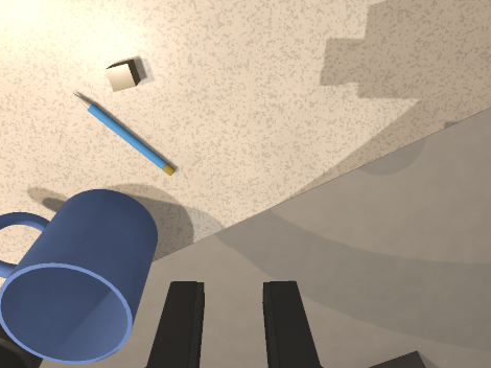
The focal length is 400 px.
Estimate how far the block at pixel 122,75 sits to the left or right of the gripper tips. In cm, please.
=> 7.7 cm to the left.
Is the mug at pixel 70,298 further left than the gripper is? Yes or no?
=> Yes.
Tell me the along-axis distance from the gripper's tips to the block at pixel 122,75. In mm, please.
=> 175 mm.
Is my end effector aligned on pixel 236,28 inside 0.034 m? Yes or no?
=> No.
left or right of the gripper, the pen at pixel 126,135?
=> Left.
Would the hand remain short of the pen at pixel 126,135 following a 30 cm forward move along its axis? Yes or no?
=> No.
